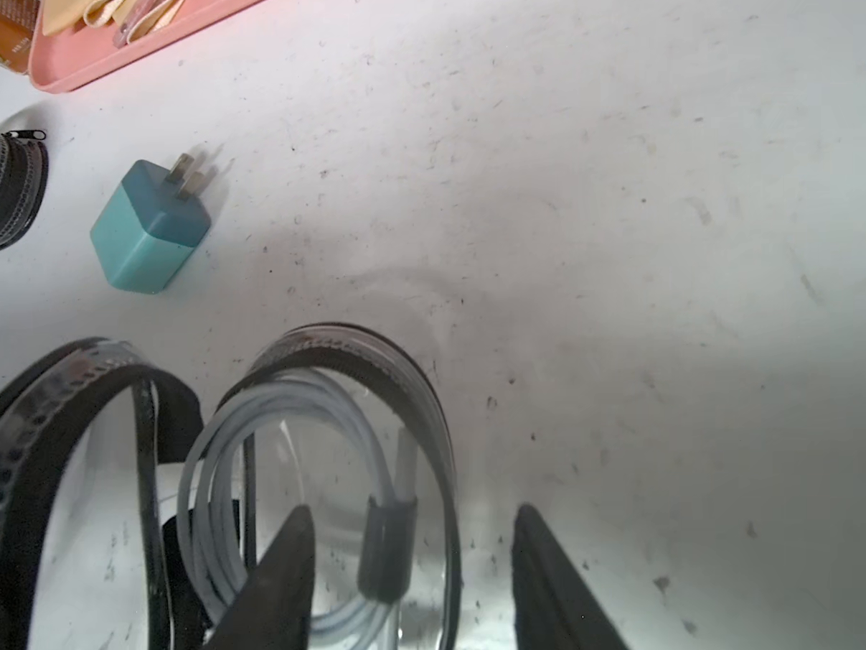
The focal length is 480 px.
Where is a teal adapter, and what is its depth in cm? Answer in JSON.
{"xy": [150, 236], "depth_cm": 21.3}
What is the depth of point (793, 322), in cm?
12.5
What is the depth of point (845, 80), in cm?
13.1
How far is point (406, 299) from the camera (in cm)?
17.7
